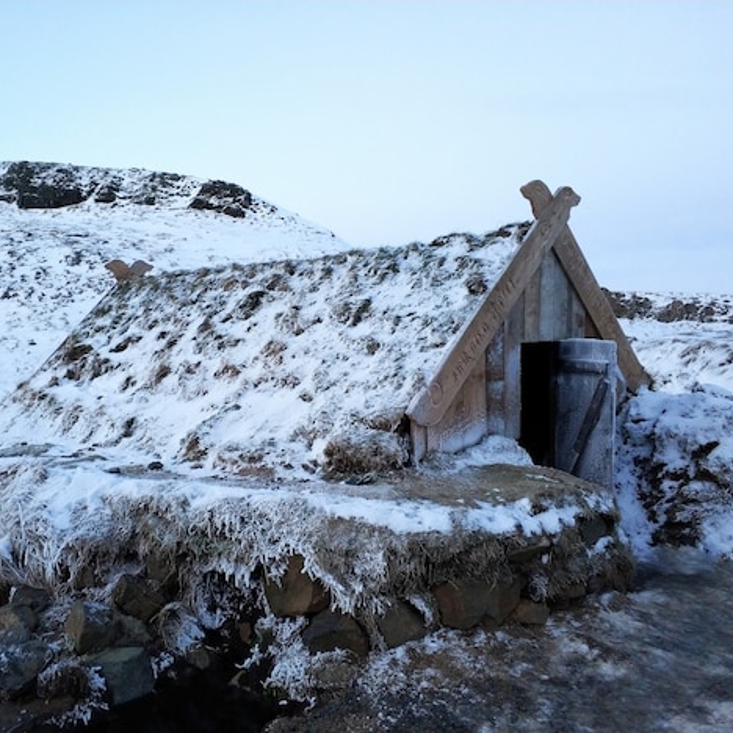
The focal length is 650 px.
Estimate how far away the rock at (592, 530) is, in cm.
547.3
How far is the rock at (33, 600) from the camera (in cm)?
542.2
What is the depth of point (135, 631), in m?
4.906
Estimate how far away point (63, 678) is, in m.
4.387
